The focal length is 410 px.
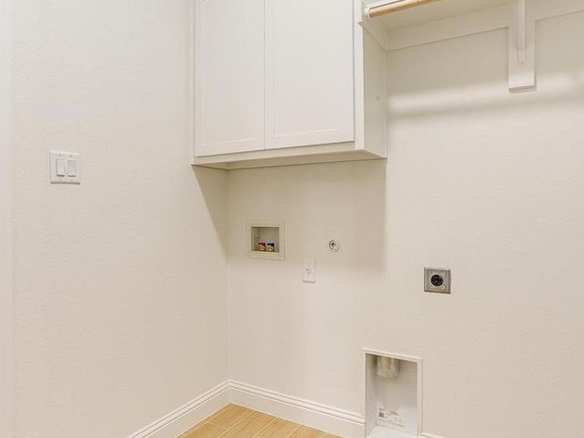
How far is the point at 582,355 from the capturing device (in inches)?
61.6

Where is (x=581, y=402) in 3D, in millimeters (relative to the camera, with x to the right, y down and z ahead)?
(1071, 678, 1569)

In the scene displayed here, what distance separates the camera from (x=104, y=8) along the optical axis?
167 cm

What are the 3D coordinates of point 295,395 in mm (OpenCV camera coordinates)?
(18, 932, 2187)

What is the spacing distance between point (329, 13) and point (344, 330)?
145 centimetres

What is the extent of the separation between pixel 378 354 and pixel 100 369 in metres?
1.22

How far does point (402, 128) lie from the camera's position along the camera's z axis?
1883 millimetres

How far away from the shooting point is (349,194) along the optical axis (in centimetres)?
202

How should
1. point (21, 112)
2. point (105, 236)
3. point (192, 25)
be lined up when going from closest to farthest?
point (21, 112) < point (105, 236) < point (192, 25)

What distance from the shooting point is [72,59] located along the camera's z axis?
1554 mm

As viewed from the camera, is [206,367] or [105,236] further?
[206,367]

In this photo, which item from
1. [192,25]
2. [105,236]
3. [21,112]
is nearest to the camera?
[21,112]

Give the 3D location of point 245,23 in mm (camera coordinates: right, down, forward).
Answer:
(-219, -919, 1922)

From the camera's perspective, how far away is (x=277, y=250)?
2.25m

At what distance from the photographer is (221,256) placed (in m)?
2.36

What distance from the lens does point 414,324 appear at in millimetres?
1871

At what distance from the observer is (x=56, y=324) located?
4.99 feet

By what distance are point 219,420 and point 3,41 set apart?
1.96 meters

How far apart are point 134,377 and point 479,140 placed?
181 centimetres

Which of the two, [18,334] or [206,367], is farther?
[206,367]

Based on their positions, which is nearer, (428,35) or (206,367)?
(428,35)

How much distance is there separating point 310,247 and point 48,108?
1.31 metres

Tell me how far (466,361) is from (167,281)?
1393 millimetres
